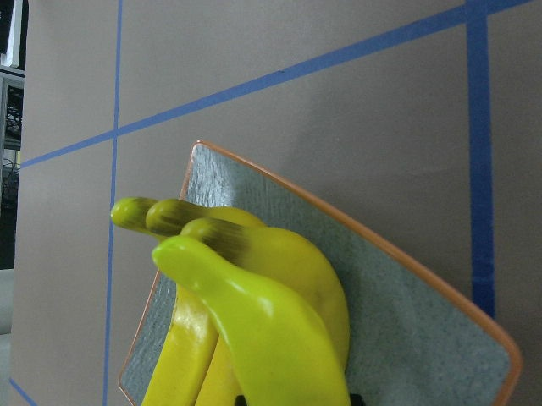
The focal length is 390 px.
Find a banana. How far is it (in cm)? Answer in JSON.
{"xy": [286, 365], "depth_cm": 12.2}
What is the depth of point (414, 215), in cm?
21.8
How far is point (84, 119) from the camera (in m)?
0.551
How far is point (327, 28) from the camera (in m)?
0.265
